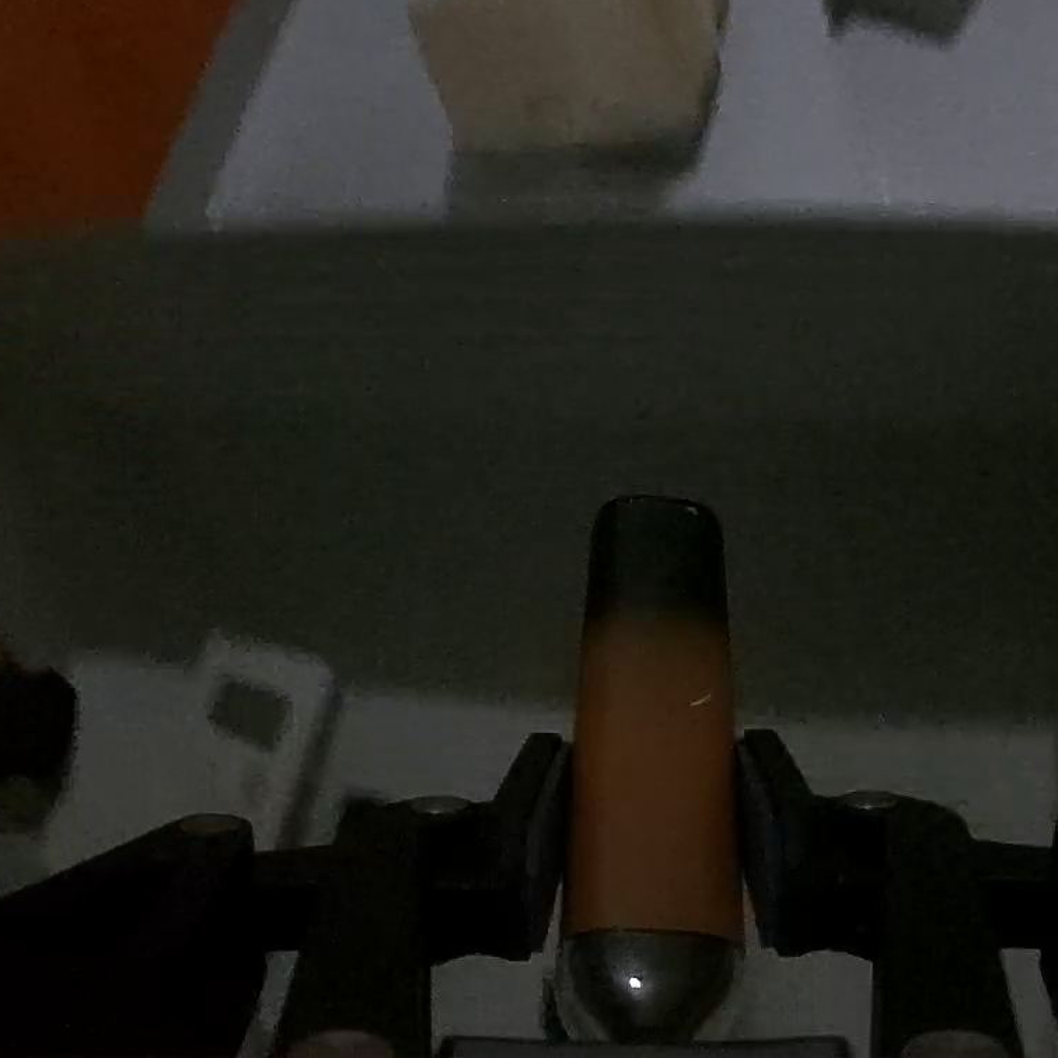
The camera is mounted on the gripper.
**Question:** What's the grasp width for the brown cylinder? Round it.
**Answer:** 2cm

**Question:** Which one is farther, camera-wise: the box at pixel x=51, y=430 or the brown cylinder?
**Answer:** the box

